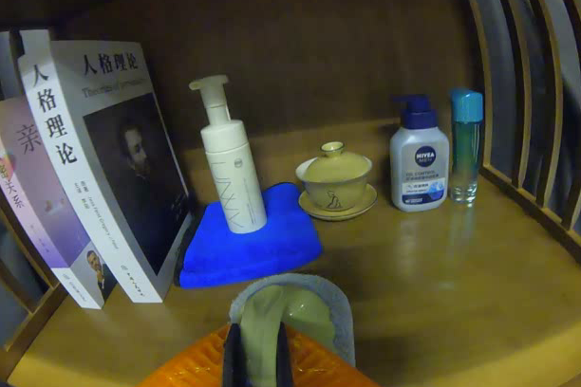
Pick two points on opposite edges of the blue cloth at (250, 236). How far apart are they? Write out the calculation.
Real size: about 12.4 cm
Edges: (185, 256), (310, 219)
Apparent size = sqrt((310 - 185)^2 + (256 - 219)^2) = 130 px
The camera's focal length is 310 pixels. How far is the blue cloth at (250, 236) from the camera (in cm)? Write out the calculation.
Depth = focal length * real size / apparent size = 310 * 12.4 / 130 = 29.6 cm
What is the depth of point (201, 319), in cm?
23.6
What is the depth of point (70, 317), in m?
0.253
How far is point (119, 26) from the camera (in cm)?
29.9
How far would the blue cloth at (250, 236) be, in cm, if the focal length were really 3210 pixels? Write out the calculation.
Depth = focal length * real size / apparent size = 3210 * 12.4 / 130 = 306.2 cm
